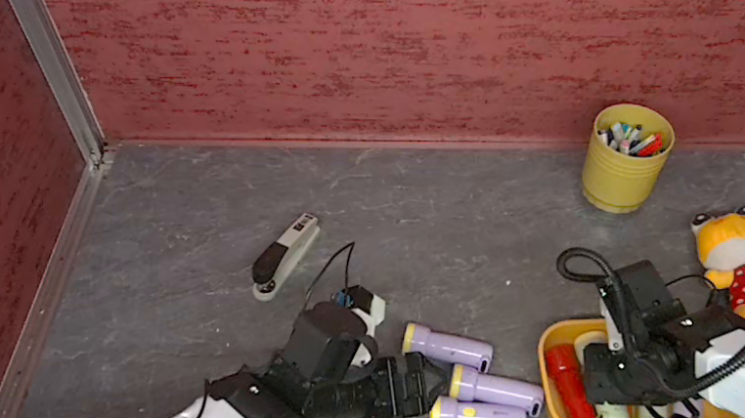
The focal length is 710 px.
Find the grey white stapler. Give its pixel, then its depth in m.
(299, 237), 1.059 m
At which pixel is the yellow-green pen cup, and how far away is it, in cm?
(627, 150), 105.1 cm
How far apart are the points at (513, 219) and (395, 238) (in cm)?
19.4
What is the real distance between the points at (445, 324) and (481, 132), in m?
0.388
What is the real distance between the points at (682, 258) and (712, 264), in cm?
5.8
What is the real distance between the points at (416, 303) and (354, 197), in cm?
22.5
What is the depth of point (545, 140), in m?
1.271
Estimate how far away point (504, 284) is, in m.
1.056
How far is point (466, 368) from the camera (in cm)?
93.5
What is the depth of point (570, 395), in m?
0.917
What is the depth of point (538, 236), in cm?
111.7
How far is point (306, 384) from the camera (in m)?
0.651
